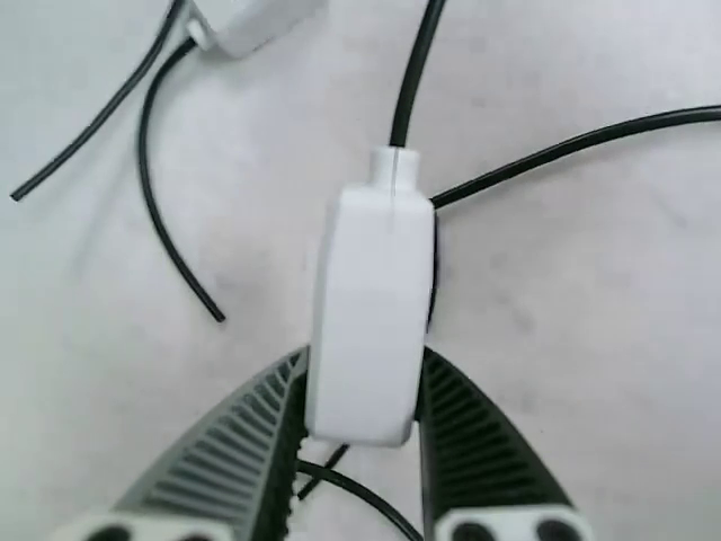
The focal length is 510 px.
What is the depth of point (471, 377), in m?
0.189
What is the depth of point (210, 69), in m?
0.211
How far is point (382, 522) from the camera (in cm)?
19.4
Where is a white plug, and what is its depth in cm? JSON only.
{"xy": [374, 284], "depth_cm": 10.3}
